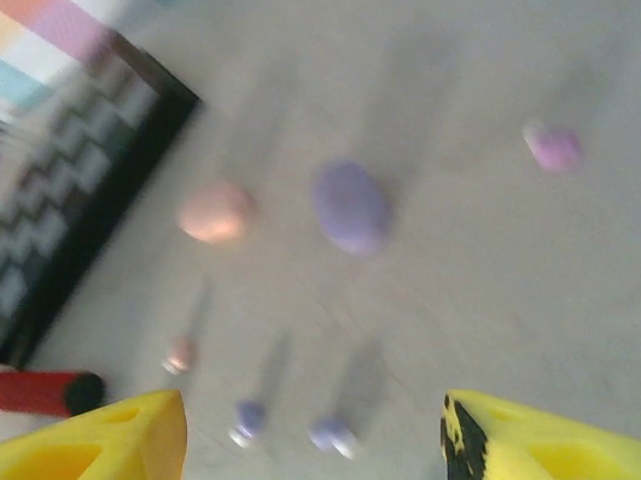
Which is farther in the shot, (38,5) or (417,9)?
(38,5)

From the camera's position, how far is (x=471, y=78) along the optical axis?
0.967ft

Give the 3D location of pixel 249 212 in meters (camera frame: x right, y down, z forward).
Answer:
(-0.055, -0.021, 0.366)

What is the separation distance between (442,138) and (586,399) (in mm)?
162

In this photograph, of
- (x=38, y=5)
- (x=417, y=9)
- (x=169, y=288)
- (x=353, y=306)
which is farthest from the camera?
(x=38, y=5)

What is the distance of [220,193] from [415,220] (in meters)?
0.153

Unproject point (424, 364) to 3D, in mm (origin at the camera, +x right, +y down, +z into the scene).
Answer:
(56, 68, 259)

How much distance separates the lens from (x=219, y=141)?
421mm

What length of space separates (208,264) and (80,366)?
0.179m

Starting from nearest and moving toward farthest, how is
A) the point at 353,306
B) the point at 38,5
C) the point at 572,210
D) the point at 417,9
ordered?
the point at 572,210
the point at 353,306
the point at 417,9
the point at 38,5

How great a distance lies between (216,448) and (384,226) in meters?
0.189

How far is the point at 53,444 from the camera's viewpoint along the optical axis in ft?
0.226

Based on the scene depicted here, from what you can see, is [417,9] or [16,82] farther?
[16,82]

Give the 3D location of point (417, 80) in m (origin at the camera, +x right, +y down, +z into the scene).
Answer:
(0.064, -0.107, 0.318)

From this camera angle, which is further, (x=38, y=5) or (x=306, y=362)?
(x=38, y=5)

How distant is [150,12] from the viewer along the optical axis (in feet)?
1.967

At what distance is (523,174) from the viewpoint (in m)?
0.259

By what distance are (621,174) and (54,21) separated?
0.673 metres

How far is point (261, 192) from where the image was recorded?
1.216ft

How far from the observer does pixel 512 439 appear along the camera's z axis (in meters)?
0.070

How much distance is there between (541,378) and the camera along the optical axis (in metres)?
0.226

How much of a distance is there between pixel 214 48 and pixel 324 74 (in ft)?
0.532

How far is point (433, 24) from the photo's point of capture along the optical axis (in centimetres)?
32.3
